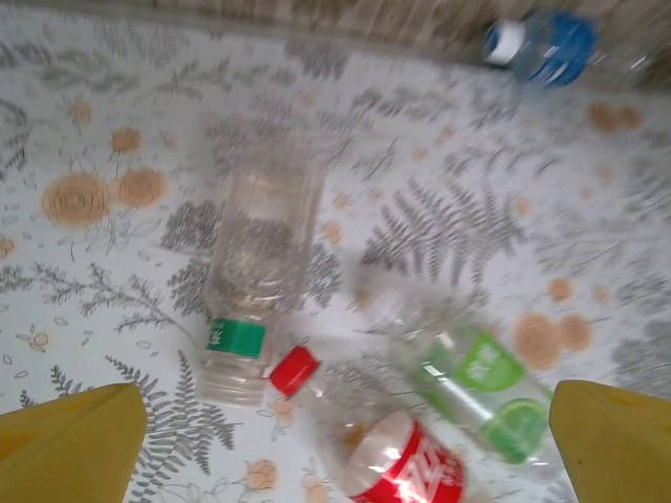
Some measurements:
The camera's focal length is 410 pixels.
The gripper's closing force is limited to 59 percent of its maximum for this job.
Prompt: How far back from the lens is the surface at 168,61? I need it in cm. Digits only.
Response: 32.3

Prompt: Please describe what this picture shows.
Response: The picture shows several clear plastic bottles, with red, green and blue coloring on their caps or labels, lying on a white surface patterned with grey leaves and orange flowers, with two yellow gripper fingers at the lower edges.

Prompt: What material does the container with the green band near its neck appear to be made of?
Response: It appears to be made of clear plastic.

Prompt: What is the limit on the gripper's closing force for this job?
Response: The closing force is limited to 59 percent of the maximum.

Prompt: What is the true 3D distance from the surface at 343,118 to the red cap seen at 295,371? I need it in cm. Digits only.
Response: 21.7

